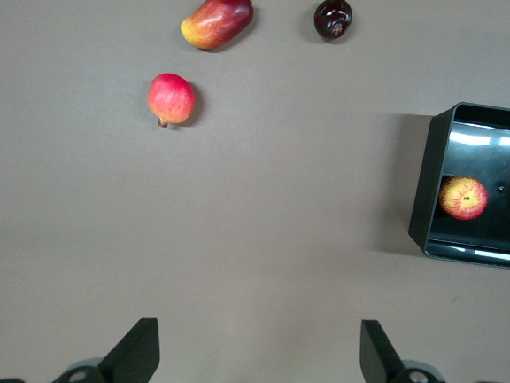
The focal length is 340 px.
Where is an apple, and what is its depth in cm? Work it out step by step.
Pixel: (464, 197)
Edge pixels: (463, 176), (463, 220)
Apparent size = 220 − 176 = 44 px
Actual size ≈ 7.2 cm
Distance from the camera = focal length × actual size ÷ apparent size = 340 × 7.2 ÷ 44 = 55.6 cm
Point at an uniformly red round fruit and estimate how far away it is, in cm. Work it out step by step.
Pixel: (170, 93)
Edge pixels: (159, 74), (182, 120)
Apparent size = √((182 − 159)² + (120 − 74)²) = 51 px
Actual size ≈ 7.8 cm
Distance from the camera = focal length × actual size ÷ apparent size = 340 × 7.8 ÷ 51 = 52.0 cm
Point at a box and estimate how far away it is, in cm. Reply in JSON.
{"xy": [475, 141], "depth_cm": 60.8}
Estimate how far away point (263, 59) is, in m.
0.595
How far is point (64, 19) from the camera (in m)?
0.593
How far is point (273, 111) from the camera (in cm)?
60.9
